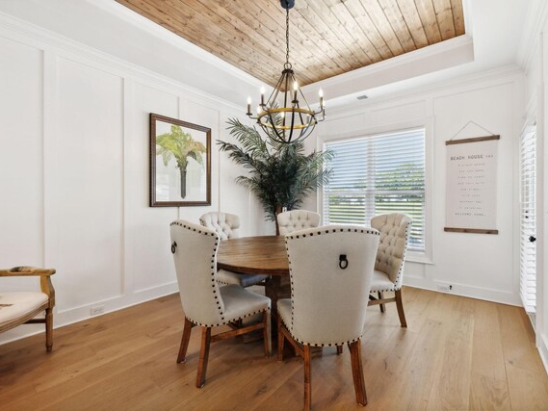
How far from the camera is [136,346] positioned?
89.0 inches

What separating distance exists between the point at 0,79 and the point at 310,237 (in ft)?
9.30

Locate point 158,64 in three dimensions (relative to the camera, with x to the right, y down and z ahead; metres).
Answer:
(-1.27, -1.55, 3.07)

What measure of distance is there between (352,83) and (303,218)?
1.98m

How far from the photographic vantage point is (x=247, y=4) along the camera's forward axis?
2439mm

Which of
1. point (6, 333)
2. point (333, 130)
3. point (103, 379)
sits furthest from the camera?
point (333, 130)

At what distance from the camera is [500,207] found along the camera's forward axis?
307cm

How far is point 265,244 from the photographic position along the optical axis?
265 centimetres

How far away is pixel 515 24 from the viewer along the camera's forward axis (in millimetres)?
2273

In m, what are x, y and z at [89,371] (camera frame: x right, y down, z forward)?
(-1.27, 1.14, 1.93)

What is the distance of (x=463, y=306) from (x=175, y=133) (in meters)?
3.93

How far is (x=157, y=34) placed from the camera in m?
2.85

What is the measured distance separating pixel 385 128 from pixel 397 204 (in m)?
1.10

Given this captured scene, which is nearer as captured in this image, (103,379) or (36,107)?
(103,379)

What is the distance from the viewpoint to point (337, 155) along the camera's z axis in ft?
14.7

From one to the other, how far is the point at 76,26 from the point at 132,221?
1893mm

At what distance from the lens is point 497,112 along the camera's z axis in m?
3.07

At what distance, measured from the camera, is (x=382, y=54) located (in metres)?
3.33

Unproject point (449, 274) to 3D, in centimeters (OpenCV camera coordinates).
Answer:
(220, 87, 339)

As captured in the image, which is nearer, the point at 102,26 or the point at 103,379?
the point at 103,379

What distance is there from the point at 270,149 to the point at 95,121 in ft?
8.81

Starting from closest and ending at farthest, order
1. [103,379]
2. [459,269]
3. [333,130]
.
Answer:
1. [103,379]
2. [459,269]
3. [333,130]

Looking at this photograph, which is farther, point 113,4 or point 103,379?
point 113,4
